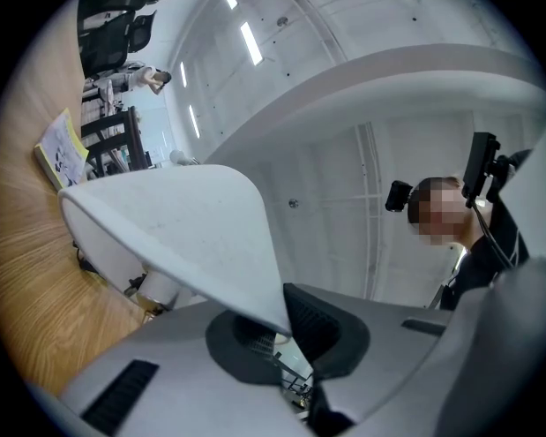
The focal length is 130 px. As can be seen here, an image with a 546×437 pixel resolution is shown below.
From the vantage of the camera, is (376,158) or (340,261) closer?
(376,158)

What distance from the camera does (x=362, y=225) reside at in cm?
231.9

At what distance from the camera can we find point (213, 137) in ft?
13.221

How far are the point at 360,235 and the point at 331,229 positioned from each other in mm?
662

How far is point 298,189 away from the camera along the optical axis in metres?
3.036

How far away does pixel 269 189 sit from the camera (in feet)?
11.907

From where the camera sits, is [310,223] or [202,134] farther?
[202,134]

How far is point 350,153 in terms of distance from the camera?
1.941 meters

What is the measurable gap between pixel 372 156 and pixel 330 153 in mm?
774

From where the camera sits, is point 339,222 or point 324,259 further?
point 324,259

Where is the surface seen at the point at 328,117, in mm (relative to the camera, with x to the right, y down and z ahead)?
(623, -1152, 1240)

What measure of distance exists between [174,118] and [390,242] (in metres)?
7.563

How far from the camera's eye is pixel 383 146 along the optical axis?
4.875 feet

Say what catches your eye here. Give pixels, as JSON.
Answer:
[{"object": "white shade", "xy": [179, 229]}]

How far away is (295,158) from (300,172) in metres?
0.322

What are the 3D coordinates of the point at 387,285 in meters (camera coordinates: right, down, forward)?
(2.608, 1.536, 2.262)

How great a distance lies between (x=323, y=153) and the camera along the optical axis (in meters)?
2.293

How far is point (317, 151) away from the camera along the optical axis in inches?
92.76
